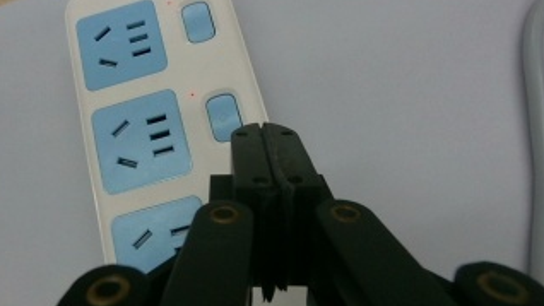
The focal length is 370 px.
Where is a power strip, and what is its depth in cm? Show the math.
Location: (168, 94)
Edges: (82, 129), (261, 98)
Apparent size = sqrt((261 - 82)**2 + (129 - 98)**2) = 182 px
True size ~ 6.9 cm
Distance from the camera = focal length * true size / apparent size = 370 * 6.9 / 182 = 14.0 cm
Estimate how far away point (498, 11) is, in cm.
16.8
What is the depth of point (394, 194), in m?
0.153
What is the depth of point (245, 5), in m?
0.182
